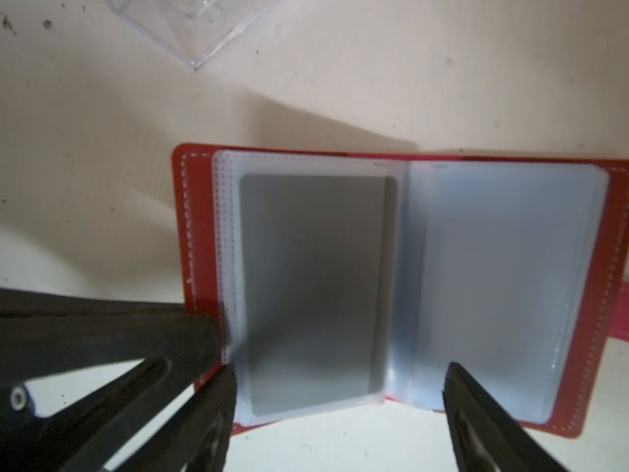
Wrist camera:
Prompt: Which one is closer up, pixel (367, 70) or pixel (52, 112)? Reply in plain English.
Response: In the depth comparison of pixel (367, 70) and pixel (52, 112), the closer one is pixel (367, 70).

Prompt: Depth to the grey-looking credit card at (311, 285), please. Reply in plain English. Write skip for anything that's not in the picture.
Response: From the lens, the grey-looking credit card at (311, 285) is about 9.9 cm away.

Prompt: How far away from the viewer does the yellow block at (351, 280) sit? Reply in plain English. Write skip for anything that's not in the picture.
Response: skip

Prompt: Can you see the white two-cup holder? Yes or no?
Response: No

